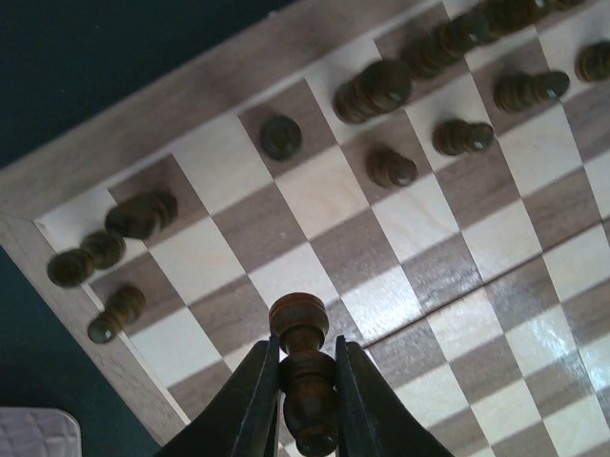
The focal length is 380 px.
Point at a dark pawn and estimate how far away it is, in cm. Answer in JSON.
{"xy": [126, 305], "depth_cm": 15.2}
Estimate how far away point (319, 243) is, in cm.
16.2
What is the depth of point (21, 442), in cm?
17.6
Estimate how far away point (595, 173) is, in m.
0.164
